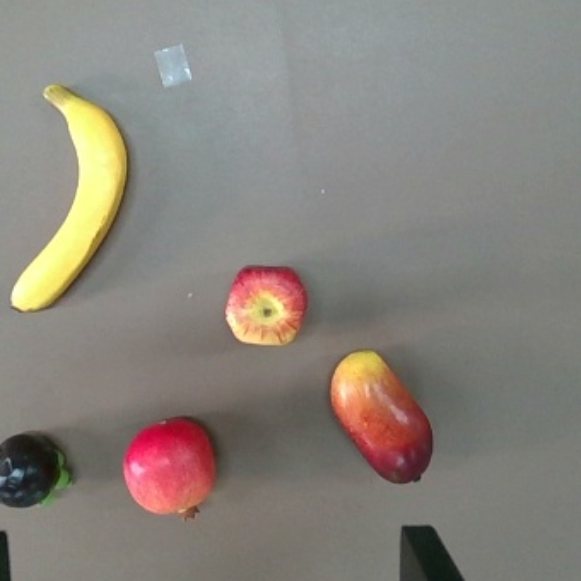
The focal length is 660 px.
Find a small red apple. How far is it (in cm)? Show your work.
Location: (265, 305)
Opposite edges: (226, 306), (306, 306)
Span in the image = 306 - 226 = 80 px
Physical span ~ 6.3 cm
Distance = focal length * physical span / span in the image = 660 * 6.3 / 80 = 52.0 cm
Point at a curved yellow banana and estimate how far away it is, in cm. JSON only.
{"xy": [79, 202], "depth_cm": 53.3}
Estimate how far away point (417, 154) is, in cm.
54.9
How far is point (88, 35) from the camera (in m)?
0.540
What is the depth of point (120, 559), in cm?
62.8
